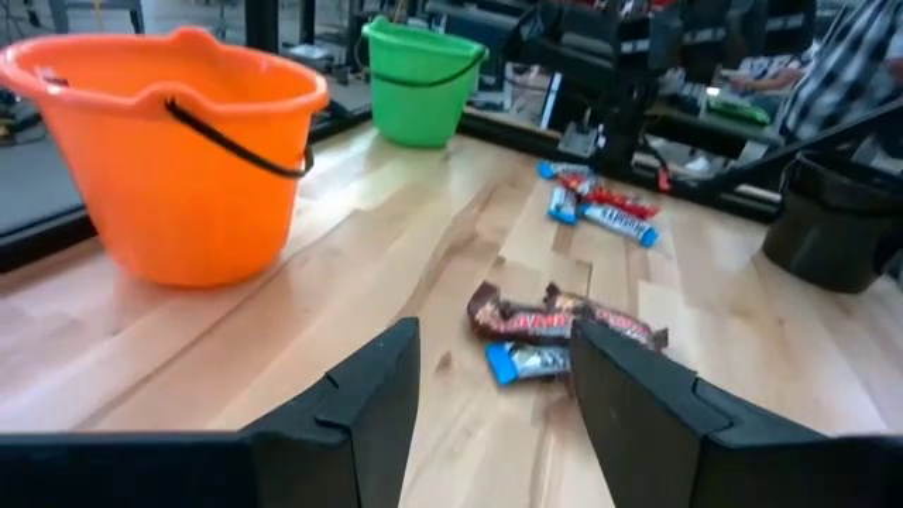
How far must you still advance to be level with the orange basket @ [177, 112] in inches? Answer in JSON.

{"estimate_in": 4.9}

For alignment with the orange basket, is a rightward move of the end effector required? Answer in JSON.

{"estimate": false}

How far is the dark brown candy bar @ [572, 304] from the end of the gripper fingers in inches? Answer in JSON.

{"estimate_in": 10.0}

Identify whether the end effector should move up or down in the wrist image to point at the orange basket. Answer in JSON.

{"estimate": "up"}

